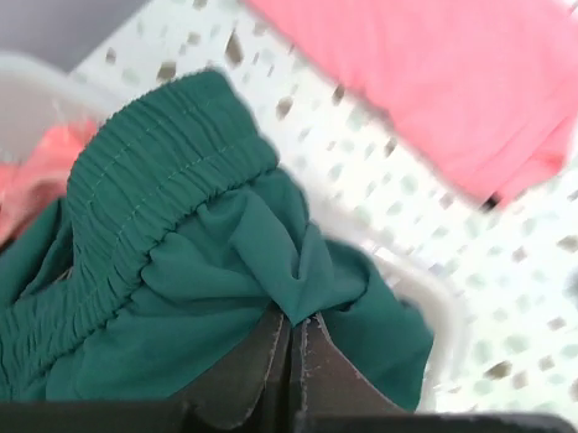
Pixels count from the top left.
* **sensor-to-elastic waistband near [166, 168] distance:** 158 millimetres
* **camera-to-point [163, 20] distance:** 439 millimetres
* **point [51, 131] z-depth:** 326 millimetres
